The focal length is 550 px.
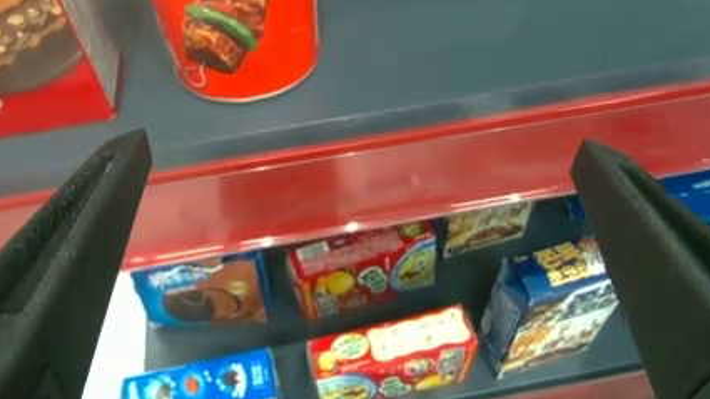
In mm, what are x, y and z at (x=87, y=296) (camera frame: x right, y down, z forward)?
(-46, 17, 92)

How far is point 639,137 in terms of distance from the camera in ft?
0.772

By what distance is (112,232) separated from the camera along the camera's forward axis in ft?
0.337

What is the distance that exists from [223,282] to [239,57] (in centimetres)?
34.3

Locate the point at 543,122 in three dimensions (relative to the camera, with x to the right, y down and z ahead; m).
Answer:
(0.075, -0.031, 0.224)

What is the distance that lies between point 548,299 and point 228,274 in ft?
0.912

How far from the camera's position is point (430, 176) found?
22.6 cm

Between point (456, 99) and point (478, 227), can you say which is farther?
point (478, 227)

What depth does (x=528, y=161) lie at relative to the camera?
0.231 meters

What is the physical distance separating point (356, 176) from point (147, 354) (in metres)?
0.411

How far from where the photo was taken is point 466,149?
22.2 centimetres

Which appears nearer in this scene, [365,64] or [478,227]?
[365,64]

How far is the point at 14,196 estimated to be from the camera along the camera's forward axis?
0.207m

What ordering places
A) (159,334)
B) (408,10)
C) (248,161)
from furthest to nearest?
(159,334) > (408,10) > (248,161)

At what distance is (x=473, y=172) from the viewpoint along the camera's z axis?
22.9 cm

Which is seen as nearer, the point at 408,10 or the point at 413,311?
the point at 408,10

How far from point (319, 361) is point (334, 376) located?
17 mm

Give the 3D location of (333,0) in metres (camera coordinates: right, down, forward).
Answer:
(-0.011, -0.100, 0.271)

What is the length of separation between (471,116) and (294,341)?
37.7 centimetres

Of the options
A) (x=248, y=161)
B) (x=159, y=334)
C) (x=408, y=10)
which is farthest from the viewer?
(x=159, y=334)

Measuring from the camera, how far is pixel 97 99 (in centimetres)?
21.4

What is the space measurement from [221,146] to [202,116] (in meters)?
0.019

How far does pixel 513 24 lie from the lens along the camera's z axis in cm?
25.6
